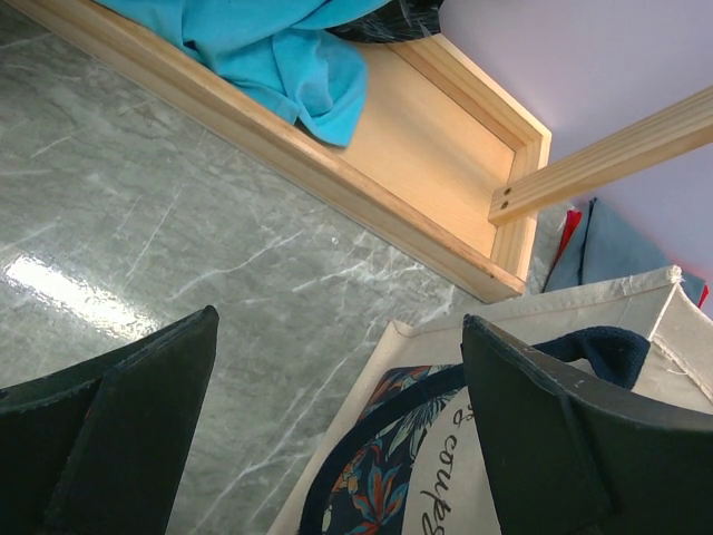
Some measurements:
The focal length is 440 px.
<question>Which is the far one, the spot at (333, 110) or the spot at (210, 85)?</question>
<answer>The spot at (333, 110).</answer>
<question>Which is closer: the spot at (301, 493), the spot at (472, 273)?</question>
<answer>The spot at (301, 493).</answer>
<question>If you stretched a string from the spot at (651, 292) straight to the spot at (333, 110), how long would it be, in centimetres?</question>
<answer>Roughly 31.6 centimetres.</answer>
